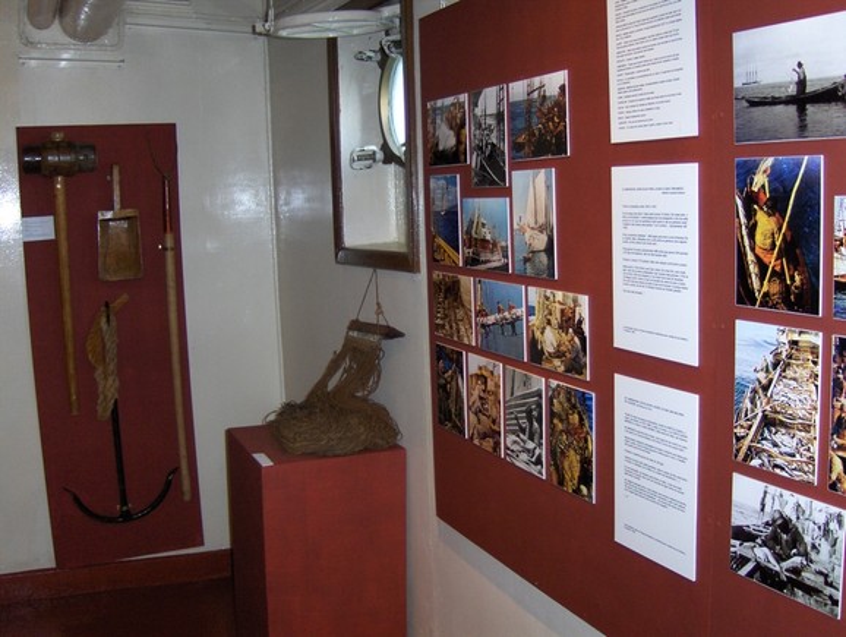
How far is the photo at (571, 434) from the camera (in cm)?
162.2
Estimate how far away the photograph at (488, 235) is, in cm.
186.1
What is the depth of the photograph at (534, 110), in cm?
163.4
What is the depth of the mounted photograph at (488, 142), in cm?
181.6
